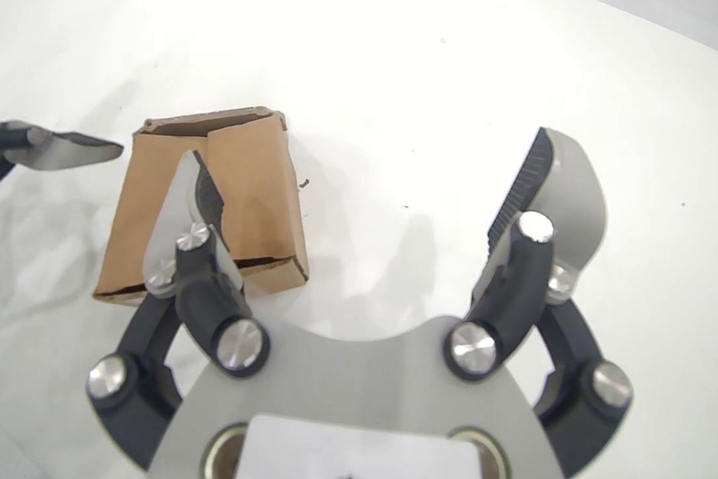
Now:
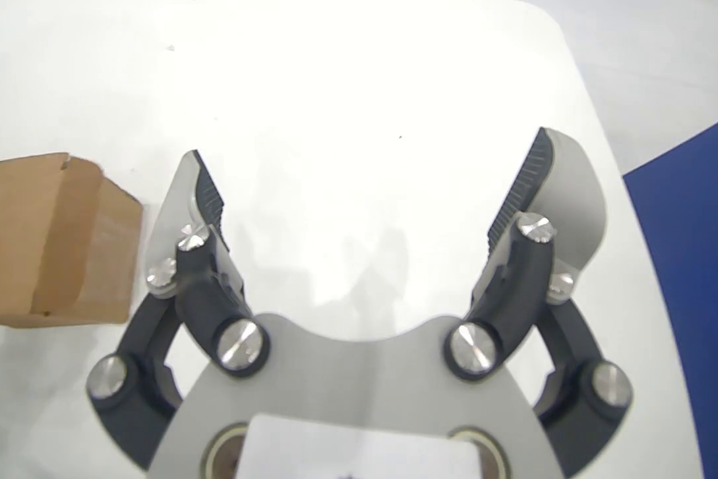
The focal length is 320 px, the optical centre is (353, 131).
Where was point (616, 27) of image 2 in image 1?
out of view
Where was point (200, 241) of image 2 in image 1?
on the gripper
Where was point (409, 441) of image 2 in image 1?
on the gripper
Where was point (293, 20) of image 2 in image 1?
[559, 41]
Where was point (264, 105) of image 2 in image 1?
[536, 121]
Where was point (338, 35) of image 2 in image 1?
[608, 68]
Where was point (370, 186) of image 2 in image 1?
[655, 244]
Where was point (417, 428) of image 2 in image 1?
on the gripper
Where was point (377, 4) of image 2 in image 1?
[646, 47]
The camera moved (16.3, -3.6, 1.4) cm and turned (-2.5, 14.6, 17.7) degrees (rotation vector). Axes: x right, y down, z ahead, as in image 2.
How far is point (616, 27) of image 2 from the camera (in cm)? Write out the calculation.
Match in image 1: out of view, so can't triangulate
Estimated depth ≈ 170.5 cm
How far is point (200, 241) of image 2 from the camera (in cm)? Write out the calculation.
Match in image 1: it moves with the camera, so can't triangulate
Estimated depth ≈ 8.1 cm
